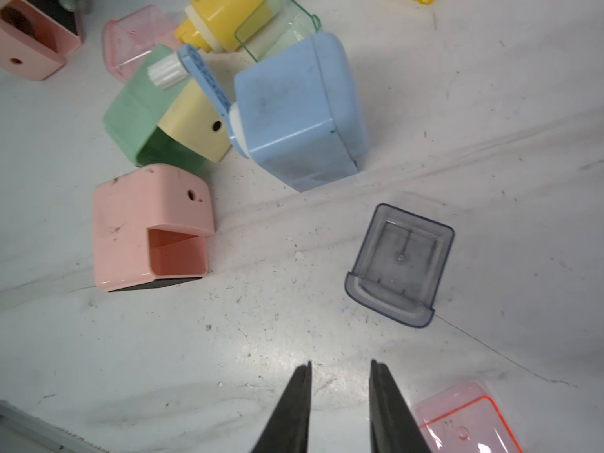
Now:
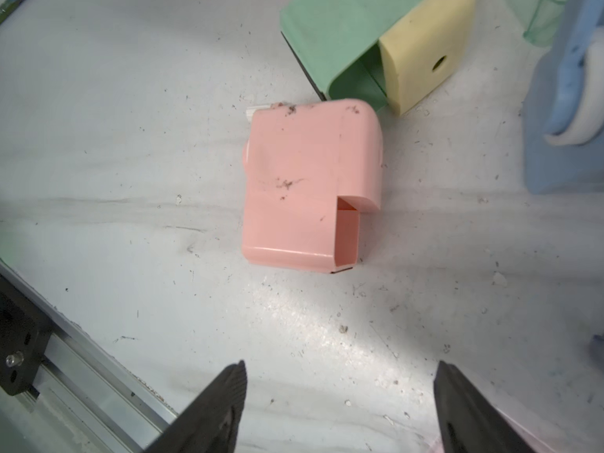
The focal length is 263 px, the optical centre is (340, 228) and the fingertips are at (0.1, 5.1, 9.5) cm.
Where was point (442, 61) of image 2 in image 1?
[218, 124]
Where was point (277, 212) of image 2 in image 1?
[113, 250]
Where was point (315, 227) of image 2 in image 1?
[136, 252]
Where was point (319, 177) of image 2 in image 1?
[134, 219]
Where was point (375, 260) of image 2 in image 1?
[221, 268]
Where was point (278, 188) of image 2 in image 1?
[112, 234]
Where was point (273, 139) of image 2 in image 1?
[106, 202]
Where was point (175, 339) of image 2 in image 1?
[87, 383]
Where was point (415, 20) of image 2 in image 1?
[175, 109]
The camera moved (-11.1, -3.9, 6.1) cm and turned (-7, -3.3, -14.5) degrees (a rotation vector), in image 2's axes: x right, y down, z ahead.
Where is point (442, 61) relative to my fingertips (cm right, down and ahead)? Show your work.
In image 1: (218, 124)
Lens distortion: small
With the camera's turn undone = (218, 124) rotated by (7, 3.3, 14.5) degrees = (264, 61)
Disparity in x = 264 - 442 = -178 px
Pixels from centre = 264 - 340 = -76 px
Depth = (focal length · move right - pixels from centre · move ahead) / disparity = (263 · (-11.1) - (-76) · 6.1) / (-178) = (-2919.3 - (-463.6)) / (-178) = -2455.7 / (-178) = 13.8 cm
Right of the camera ≈ 5.3 cm
Down from the camera ≈ -8.2 cm
From the fingertips = (right, down, depth) - fingertips = (5.3, -8.2, 13.8) - (0.1, 5.1, 9.5) = (5.2, -13.3, 4.3) cm
Between the fingers? no
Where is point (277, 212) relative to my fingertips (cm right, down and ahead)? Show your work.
In image 1: (113, 250)
Lens distortion: small
With the camera's turn undone = (113, 250) rotated by (7, 3.3, 14.5) degrees = (142, 164)
Disparity in x = 142 - 277 = -135 px
Pixels from centre = 142 - 340 = -198 px
Depth = (focal length · move right - pixels from centre · move ahead) / disparity = (263 · (-11.1) - (-198) · 6.1) / (-135) = (-2919.3 - (-1207.8)) / (-135) = -1711.5 / (-135) = 12.7 cm
Right of the camera = (x - centre x) · depth / focal length = (277 - 340) · 12.7 / 263 = -3.0 cm
Down from the camera = (y - centre y) · depth / focal length = (212 - 228) · 12.7 / 263 = -0.8 cm
From the fingertips = (right, down, depth) - fingertips = (-3.0, -0.8, 12.7) - (0.1, 5.1, 9.5) = (-3.1, -5.9, 3.2) cm
Between the fingers? no
